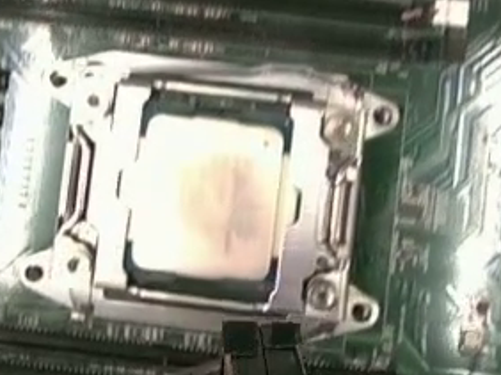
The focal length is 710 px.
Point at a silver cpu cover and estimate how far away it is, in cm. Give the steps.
Location: (212, 173)
Edges: (63, 181), (355, 209)
Size in pixels = √((355 − 63)² + (209 − 181)²) = 293 px
Real size ≈ 8.2 cm
Distance from the camera = focal length × real size / size in pixels = 710 × 8.2 / 293 = 19.9 cm
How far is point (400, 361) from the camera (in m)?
0.20
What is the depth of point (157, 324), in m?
0.20
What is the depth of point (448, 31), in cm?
18.8
